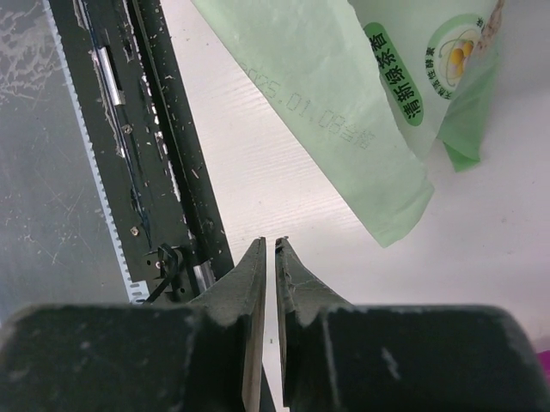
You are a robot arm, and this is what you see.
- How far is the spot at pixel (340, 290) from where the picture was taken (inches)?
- The camera is 12.6 inches from the spot at pixel (340, 290).
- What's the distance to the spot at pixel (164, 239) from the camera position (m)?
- Estimated at 0.398 metres.
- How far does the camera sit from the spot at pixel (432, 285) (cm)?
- It's roughly 28.5 centimetres from the lens.
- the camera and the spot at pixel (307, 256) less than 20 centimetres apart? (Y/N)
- N
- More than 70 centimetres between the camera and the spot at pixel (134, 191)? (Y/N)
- N
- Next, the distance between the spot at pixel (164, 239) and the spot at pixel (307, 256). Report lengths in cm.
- ~17.7 centimetres
